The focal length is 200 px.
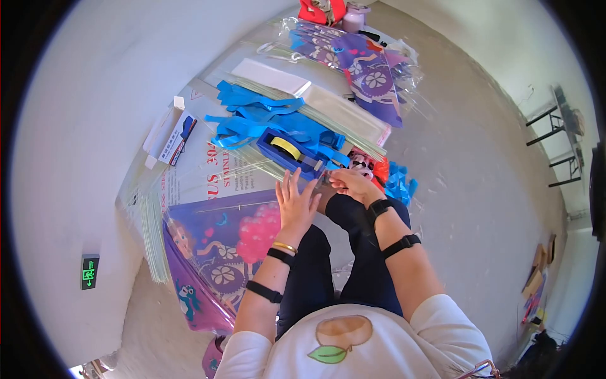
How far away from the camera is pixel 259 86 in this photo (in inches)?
26.28

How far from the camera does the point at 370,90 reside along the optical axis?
0.626 metres

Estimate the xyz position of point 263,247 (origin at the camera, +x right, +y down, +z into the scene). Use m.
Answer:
(-0.145, 0.175, 0.580)

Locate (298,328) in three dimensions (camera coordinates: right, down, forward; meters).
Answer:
(-0.019, 0.232, 0.269)

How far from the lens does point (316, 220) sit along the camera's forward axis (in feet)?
3.680

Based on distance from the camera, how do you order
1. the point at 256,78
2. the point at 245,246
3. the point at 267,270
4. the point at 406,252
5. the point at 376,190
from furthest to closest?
the point at 256,78 → the point at 245,246 → the point at 376,190 → the point at 267,270 → the point at 406,252

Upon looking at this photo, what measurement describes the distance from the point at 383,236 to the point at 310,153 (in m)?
0.307

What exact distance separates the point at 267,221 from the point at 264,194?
3.43 inches

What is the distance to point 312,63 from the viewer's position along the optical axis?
67.4cm

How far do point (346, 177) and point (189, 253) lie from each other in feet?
1.919

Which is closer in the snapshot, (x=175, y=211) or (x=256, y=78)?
(x=175, y=211)

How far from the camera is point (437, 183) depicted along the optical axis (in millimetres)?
1042

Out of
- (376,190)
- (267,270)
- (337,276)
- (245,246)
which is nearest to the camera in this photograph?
(267,270)

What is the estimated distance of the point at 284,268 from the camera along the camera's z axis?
1.322 ft

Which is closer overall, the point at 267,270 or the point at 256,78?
the point at 267,270

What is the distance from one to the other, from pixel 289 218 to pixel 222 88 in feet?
2.103

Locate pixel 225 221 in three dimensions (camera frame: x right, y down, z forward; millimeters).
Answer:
(-278, 97, 597)

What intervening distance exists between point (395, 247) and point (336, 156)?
1.152ft

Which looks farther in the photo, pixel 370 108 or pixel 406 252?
pixel 370 108

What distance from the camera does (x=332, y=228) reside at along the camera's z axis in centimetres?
107.6

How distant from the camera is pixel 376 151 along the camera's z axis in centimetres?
60.7

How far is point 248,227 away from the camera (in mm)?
593

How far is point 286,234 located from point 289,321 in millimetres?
265
